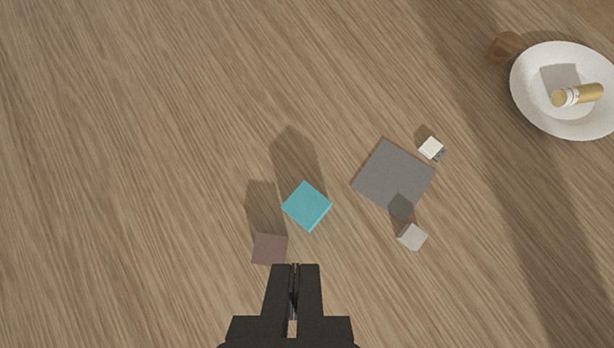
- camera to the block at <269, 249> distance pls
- 325 mm
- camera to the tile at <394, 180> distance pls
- 373 mm
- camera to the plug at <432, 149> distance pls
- 373 mm
